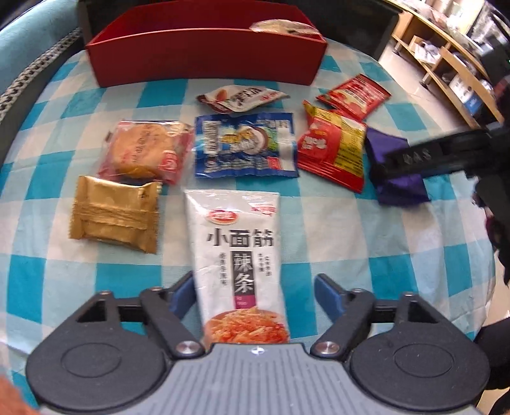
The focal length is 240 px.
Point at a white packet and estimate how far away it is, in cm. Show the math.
Position in the image: (239, 255)
Opposite edges: (193, 269), (280, 263)
Span in pixels = sqrt((280 - 193)**2 + (269 - 263)**2) = 87 px
True span ~ 5.7 cm
Distance from the camera = focal length * true span / span in pixels = 240 * 5.7 / 87 = 15.7 cm
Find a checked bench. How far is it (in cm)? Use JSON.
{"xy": [398, 249], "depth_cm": 19.4}
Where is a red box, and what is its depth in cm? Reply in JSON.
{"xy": [204, 57], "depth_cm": 21.9}
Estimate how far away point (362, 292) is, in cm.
9.7
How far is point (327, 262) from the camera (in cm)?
17.9
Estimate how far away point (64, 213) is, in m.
0.156
